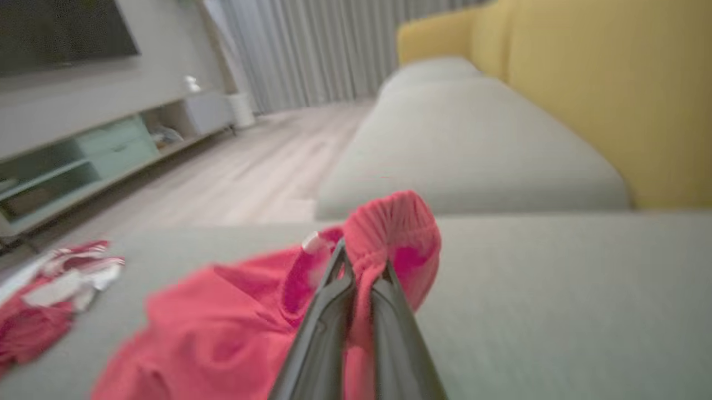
Camera distance of the red cloth @ (x=222, y=322)? Answer in metres.
As far as I can tell, the red cloth @ (x=222, y=322) is 0.18 m from the camera.
camera to the surface at (x=156, y=271) distance pls
Answer in metres.
The distance between the camera and the surface at (x=156, y=271) comes out to 0.36 m.
Which is the far one, the surface at (x=103, y=99) or the surface at (x=226, y=59)?
Measured from the camera, the farther of the surface at (x=103, y=99) and the surface at (x=226, y=59) is the surface at (x=226, y=59).
Compute the depth of the surface at (x=480, y=206) in camera coordinates. Answer in metres.
The depth of the surface at (x=480, y=206) is 0.46 m.
What distance separates the surface at (x=347, y=85) from the camera? Answer in metres.
The picture puts the surface at (x=347, y=85) at a depth of 3.42 m.
Next: the surface at (x=287, y=18) or the surface at (x=538, y=115), which is closer to the camera?
Of the surface at (x=538, y=115) and the surface at (x=287, y=18), the one nearer the lens is the surface at (x=538, y=115).
The surface at (x=103, y=99) from the red cloth @ (x=222, y=322), distance? Answer in metres.
The distance from the surface at (x=103, y=99) to the red cloth @ (x=222, y=322) is 2.76 m.
How much is the distance from the surface at (x=538, y=115) to the surface at (x=287, y=18)? Answer in metres.
The vector from the surface at (x=538, y=115) to the surface at (x=287, y=18) has a length of 3.51 m.
